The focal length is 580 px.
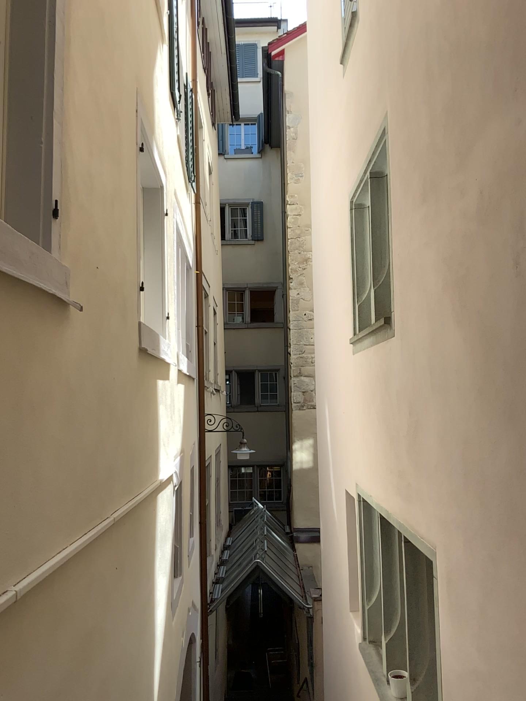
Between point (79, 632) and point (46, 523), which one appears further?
point (79, 632)

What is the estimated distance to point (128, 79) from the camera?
3.46 m

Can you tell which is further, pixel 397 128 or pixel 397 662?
pixel 397 662

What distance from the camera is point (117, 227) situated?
3035 mm

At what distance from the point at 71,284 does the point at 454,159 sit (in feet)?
5.54

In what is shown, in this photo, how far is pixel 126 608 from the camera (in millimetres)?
3164

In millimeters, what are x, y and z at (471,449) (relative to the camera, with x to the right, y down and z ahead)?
(852, 414, 2402)

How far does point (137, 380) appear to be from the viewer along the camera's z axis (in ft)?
12.0

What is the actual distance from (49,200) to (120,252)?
950 mm

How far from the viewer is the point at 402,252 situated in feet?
11.2

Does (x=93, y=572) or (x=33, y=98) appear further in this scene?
(x=93, y=572)

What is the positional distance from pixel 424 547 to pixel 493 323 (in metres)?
1.46

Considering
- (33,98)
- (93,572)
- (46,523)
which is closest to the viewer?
(46,523)

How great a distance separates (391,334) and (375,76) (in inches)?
71.2

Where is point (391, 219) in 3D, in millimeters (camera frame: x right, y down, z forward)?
(806, -817, 3684)

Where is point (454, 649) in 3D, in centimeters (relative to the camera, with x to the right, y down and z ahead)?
(85, 134, 259)

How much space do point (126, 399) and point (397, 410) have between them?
165cm

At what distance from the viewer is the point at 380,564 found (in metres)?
4.03

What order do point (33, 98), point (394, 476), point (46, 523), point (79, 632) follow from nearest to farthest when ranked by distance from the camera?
point (46, 523)
point (33, 98)
point (79, 632)
point (394, 476)

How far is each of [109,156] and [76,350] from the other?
1.10 m

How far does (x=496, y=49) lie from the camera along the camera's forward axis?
2.08 m

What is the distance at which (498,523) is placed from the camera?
2.12 metres

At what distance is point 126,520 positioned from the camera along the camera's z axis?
3.18 meters
